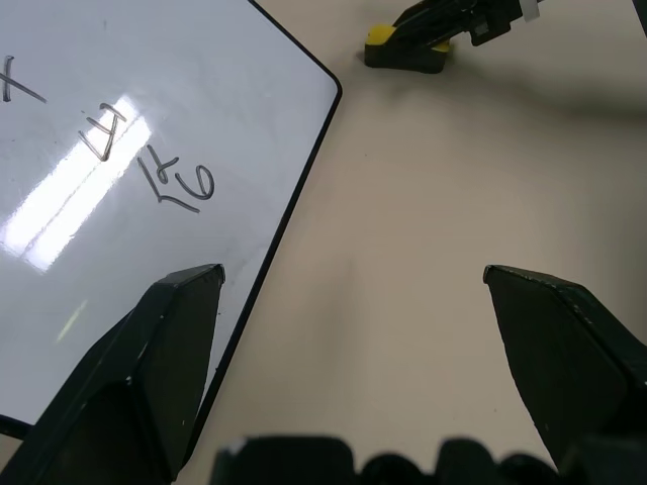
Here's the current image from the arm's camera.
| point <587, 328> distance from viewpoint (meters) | 0.067 |
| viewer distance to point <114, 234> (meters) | 0.144 |
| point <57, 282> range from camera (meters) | 0.130 |
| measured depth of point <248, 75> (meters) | 0.216 |
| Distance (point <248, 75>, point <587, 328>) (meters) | 0.203 |
